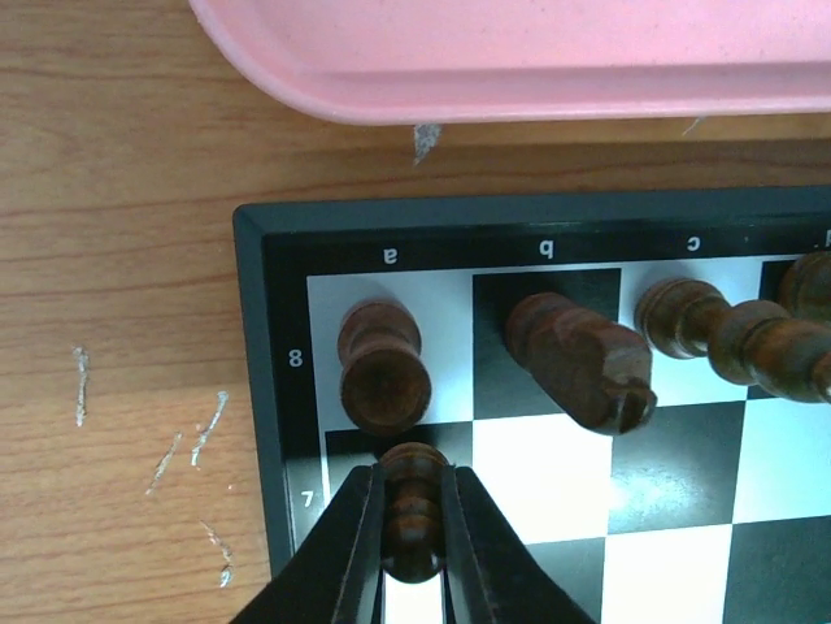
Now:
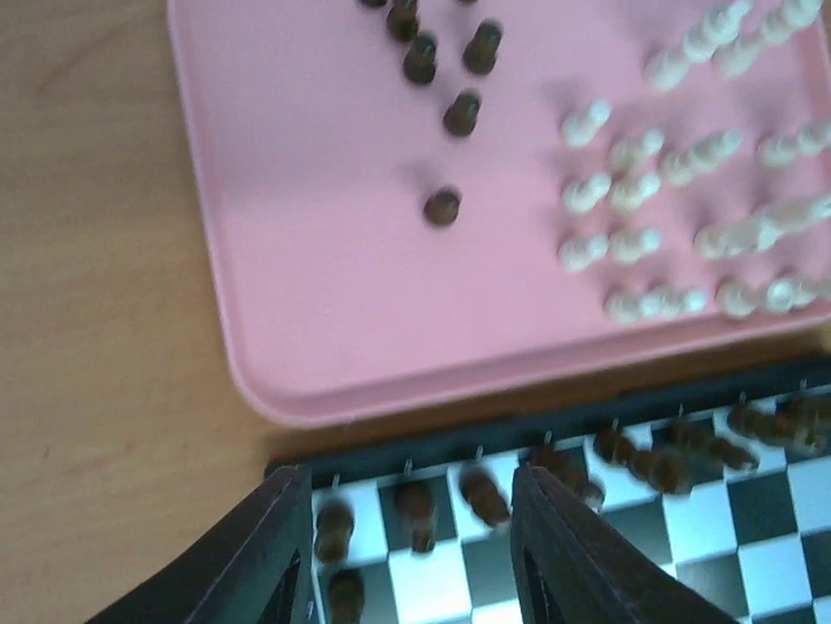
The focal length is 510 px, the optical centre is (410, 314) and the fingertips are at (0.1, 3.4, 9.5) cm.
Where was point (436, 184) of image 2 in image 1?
out of view
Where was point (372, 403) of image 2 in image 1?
[487, 106]
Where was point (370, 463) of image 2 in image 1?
[466, 234]
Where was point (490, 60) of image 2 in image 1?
out of view
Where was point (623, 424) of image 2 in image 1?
out of view
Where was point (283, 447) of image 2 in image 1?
[297, 178]
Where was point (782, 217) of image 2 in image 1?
out of view
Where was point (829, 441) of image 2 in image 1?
out of view
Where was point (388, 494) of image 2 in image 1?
[486, 300]
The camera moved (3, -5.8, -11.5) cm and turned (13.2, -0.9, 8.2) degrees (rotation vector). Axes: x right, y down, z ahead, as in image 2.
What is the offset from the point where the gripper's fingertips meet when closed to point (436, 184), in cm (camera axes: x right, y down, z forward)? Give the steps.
In image 1: out of view, so can't triangulate
Depth: about 23.9 cm
Right of the camera = (x - centre x) * depth / focal length = (436 - 410) * 23.9 / 510 = 1.2 cm
Down from the camera = (y - centre y) * depth / focal length = (184 - 314) * 23.9 / 510 = -6.1 cm
From the fingertips = (right, down, depth) - fingertips = (1.2, -6.1, 23.9) - (0.1, 3.4, 9.5) = (1.1, -9.5, 14.4) cm
Between the fingers? no
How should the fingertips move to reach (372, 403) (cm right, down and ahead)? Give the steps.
In image 1: (487, 106)
Lens distortion: small
Without the rotation = (487, 106) rotated by (-13.2, 0.9, -8.2) degrees = (469, 224)
Parallax in y = 224 - 403 = -179 px
Pixels from centre = 224 - 314 = -90 px
Depth = (focal length * move down - pixels from centre * move ahead) / parallax = (510 * (-5.8) - (-90) * (-11.5)) / (-179) = (-2958 - 1035) / (-179) = -3993 / (-179) = 22.3 cm
Right of the camera = (x - centre x) * depth / focal length = (372 - 410) * 22.3 / 510 = -1.7 cm
Down from the camera = (y - centre y) * depth / focal length = (403 - 314) * 22.3 / 510 = 3.9 cm
From the fingertips = (right, down, depth) - fingertips = (-1.7, 3.9, 22.3) - (0.1, 3.4, 9.5) = (-1.8, 0.5, 12.8) cm
Between the fingers? no
